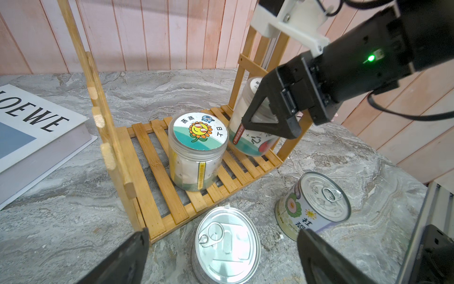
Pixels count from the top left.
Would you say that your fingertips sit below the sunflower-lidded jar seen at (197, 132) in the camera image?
Yes.
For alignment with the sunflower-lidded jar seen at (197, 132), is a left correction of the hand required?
Yes.
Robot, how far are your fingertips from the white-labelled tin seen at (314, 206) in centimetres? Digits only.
16.8
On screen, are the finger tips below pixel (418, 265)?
No.
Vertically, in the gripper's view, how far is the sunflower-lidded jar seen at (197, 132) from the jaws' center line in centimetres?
up 0.8
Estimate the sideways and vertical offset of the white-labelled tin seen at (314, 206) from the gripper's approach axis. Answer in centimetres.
right 12.1 and down 7.4
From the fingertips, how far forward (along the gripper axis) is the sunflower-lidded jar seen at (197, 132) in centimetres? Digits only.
13.0
